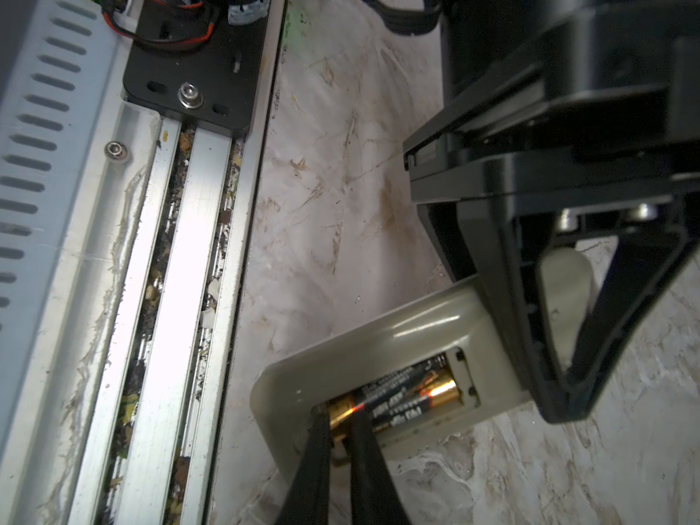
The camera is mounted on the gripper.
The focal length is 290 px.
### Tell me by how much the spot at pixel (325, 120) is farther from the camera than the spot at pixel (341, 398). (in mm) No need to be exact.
121

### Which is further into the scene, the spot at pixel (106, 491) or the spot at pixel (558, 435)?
spot at pixel (558, 435)

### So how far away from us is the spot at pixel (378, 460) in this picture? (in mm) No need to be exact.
72

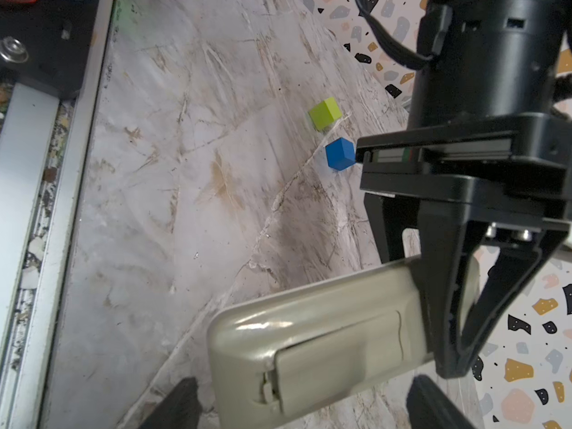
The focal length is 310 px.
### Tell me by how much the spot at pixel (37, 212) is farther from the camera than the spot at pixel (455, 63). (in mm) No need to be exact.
71

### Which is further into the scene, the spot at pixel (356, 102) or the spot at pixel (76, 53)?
spot at pixel (356, 102)

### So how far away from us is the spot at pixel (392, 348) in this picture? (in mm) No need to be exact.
128

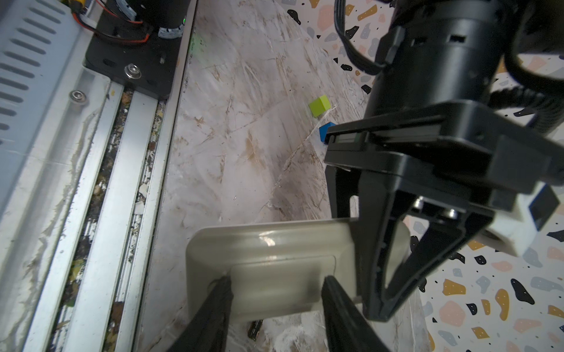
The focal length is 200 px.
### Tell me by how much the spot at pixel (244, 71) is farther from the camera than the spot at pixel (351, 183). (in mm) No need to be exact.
186

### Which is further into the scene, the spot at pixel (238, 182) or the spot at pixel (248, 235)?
spot at pixel (238, 182)

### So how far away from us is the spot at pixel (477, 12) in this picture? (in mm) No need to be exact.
87

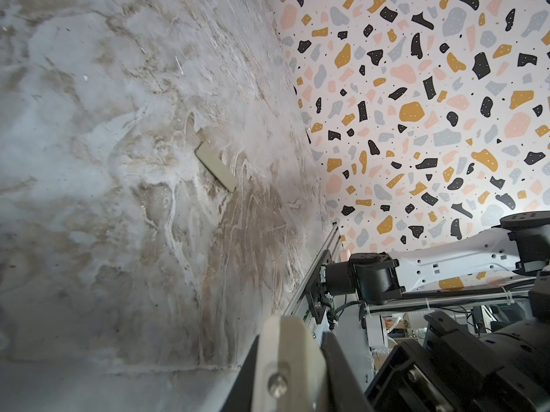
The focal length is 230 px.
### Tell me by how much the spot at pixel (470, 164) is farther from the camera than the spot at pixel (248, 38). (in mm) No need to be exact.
162

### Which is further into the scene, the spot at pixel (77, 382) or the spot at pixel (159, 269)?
spot at pixel (159, 269)

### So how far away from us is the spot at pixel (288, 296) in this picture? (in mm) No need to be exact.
347

